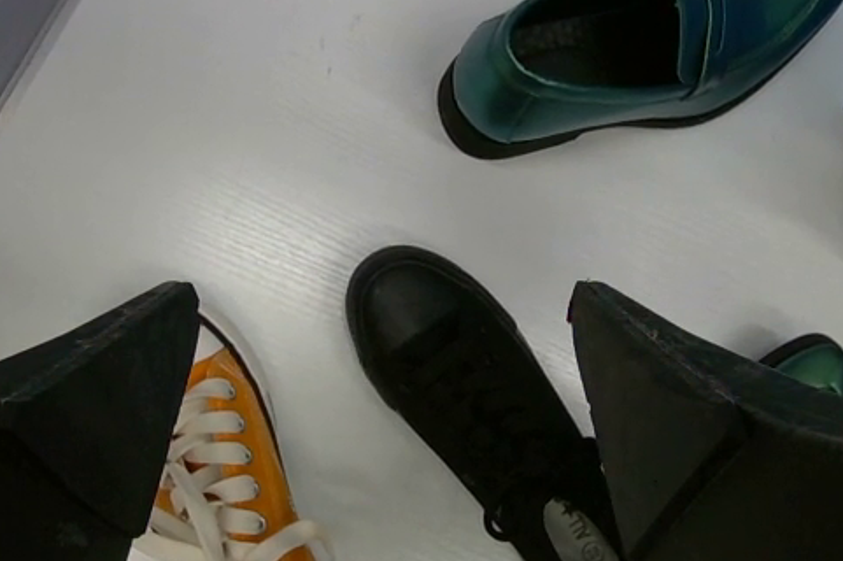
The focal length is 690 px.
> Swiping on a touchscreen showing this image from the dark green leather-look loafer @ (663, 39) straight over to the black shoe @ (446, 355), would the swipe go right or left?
left
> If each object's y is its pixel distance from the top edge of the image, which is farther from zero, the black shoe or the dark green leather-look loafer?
the black shoe
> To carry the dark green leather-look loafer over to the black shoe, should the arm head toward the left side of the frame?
yes
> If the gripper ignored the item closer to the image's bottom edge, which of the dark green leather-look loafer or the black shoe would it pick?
the dark green leather-look loafer
